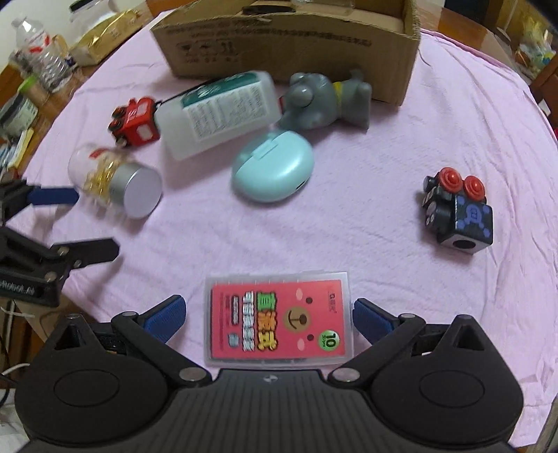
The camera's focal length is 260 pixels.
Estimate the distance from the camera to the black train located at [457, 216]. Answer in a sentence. The camera sees the black train located at [457, 216] at a depth of 5 inches.
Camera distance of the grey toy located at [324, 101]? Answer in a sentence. The z-distance from the camera to the grey toy located at [324, 101] is 6 inches.
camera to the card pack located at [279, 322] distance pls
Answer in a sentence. The depth at the card pack located at [279, 322] is 6 inches.
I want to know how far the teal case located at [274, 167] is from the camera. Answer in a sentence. In this image, the depth of the teal case located at [274, 167] is roughly 7 inches.
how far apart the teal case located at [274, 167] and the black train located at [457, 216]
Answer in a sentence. The straight-line distance between the teal case located at [274, 167] and the black train located at [457, 216] is 5 inches.
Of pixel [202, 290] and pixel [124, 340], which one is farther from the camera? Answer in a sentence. Of the pair pixel [124, 340] and pixel [202, 290], the one farther out is pixel [202, 290].
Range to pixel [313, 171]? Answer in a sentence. Measured from the camera, pixel [313, 171] is 7 inches away.
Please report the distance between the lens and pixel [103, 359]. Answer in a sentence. Along the camera's viewing axis, pixel [103, 359] is 2 inches out.
